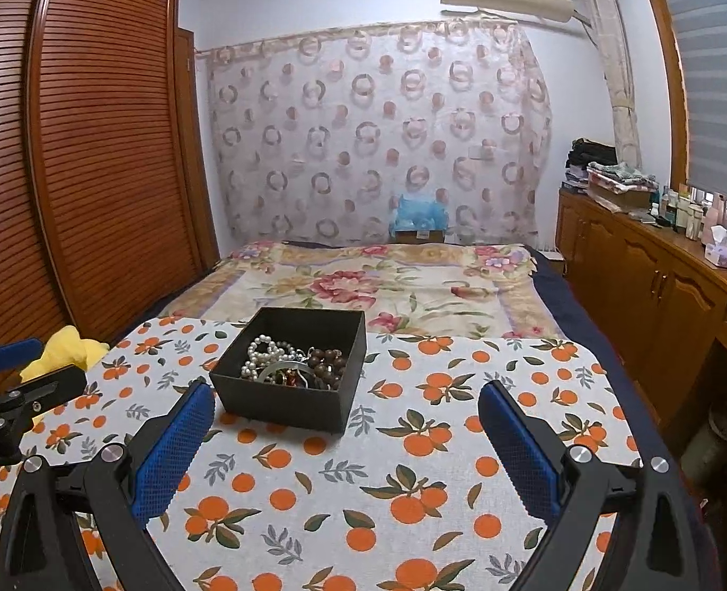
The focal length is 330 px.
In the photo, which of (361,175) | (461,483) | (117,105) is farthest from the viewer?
(361,175)

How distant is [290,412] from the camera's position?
0.908 ft

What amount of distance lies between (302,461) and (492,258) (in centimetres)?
128.4

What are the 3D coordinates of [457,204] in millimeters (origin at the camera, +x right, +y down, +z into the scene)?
(620, -594, 2025)

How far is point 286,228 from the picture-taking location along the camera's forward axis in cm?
225.0

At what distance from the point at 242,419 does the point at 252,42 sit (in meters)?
2.402

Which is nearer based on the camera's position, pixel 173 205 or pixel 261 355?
pixel 261 355

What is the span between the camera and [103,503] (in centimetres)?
4.2

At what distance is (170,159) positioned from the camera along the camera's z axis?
3.635 ft

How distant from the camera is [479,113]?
5.703 ft

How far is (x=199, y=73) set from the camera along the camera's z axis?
1.753 meters

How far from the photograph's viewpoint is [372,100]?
1810 mm

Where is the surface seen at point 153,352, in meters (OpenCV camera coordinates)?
(-0.301, 0.084, 0.397)

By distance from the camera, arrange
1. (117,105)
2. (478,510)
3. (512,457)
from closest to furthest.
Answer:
(512,457) → (478,510) → (117,105)

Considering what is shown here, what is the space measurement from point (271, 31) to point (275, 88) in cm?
46.5

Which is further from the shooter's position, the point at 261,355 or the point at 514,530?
the point at 261,355

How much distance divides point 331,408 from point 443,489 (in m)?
0.116

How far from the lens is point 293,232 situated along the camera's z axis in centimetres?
226.0

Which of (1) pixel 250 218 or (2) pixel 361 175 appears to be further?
(1) pixel 250 218

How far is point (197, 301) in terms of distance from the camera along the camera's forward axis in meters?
1.029

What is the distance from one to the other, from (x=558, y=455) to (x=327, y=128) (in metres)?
2.182

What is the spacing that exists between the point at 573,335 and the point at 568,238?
1.327 m

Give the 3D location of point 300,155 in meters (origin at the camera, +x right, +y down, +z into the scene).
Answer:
(-0.411, -0.934, 2.014)
